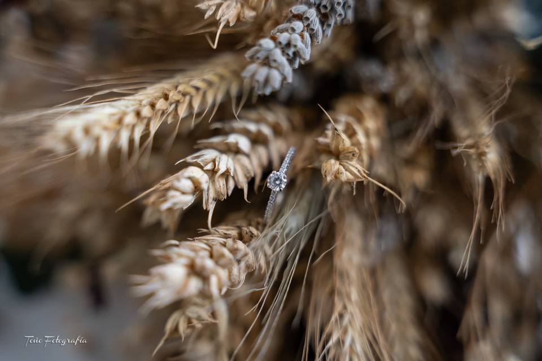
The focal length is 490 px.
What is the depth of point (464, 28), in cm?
13.2
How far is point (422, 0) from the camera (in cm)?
12.9
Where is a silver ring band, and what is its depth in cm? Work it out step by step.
Position in the image: (278, 183)
Edge pixels: (264, 221), (291, 146)
Apparent size = √((291 - 264)² + (221 - 146)²) = 80 px
True size ≈ 1.8 cm
Depth = focal length × true size / apparent size = 490 × 1.8 / 80 = 11.0 cm
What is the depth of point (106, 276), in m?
0.14
